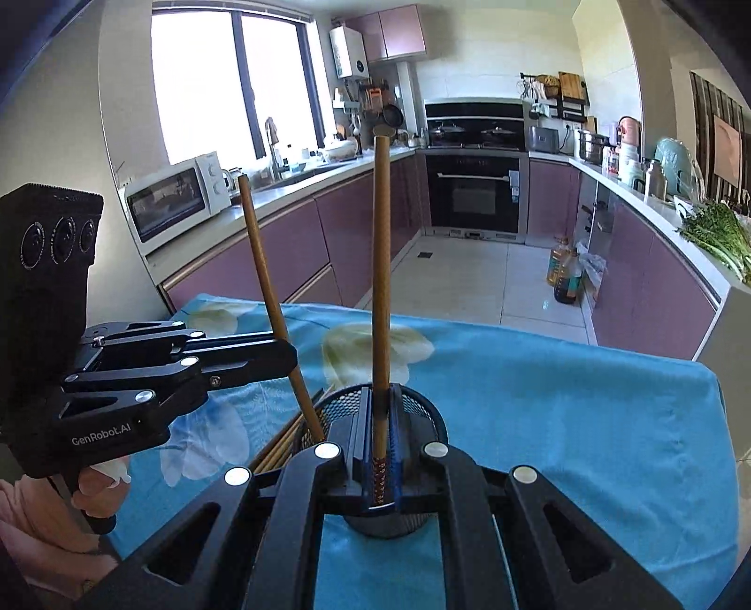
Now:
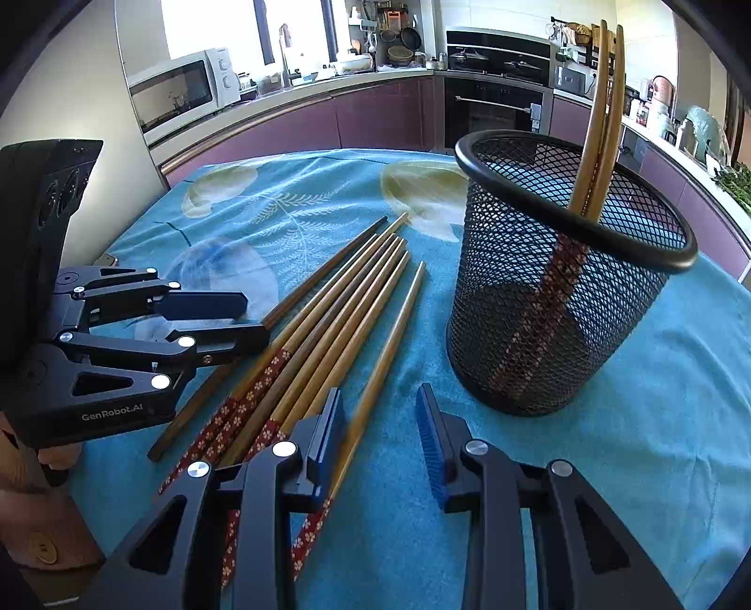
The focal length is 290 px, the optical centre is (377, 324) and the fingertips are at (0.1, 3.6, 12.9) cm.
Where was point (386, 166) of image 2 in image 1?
[327, 331]
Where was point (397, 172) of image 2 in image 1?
[334, 338]
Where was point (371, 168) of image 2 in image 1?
[317, 332]
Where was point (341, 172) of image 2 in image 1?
[295, 336]
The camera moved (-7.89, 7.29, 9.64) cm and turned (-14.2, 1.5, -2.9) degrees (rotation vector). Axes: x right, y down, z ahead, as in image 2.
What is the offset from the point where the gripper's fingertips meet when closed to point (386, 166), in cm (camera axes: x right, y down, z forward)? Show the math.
Same point in image 1: (327, 331)
Lens distortion: too large to triangulate
Depth ≈ 25.6 cm
Right of the camera ≈ 0.9 cm
Down from the camera ≈ -15.7 cm
From the fingertips = (right, down, depth) - fingertips = (0.9, -15.7, 25.6) - (0.1, 3.6, 12.9) = (0.8, -19.3, 12.7) cm
Between the fingers? no
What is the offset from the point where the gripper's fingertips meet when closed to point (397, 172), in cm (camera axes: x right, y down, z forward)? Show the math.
Same point in image 1: (334, 338)
Lens distortion: too large to triangulate
Depth ≈ 24.9 cm
Right of the camera ≈ 1.9 cm
Down from the camera ≈ -14.6 cm
From the fingertips = (right, down, depth) - fingertips = (1.9, -14.6, 24.9) - (0.1, 3.6, 12.9) = (1.8, -18.2, 12.0) cm
Between the fingers? no
